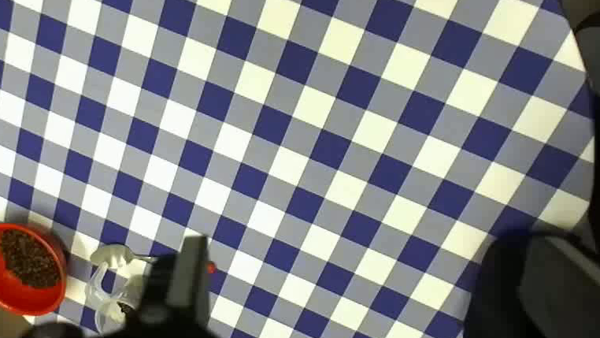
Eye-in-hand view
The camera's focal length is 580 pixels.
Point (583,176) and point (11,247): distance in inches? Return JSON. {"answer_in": 32.6}
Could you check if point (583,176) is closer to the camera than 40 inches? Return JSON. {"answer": true}
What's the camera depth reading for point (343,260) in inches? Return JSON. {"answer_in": 31.3}
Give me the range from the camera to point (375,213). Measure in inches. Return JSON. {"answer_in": 30.0}
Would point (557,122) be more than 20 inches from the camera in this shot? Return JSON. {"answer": true}
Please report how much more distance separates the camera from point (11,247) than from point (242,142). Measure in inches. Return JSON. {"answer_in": 5.3}
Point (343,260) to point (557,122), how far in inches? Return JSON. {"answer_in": 12.3}
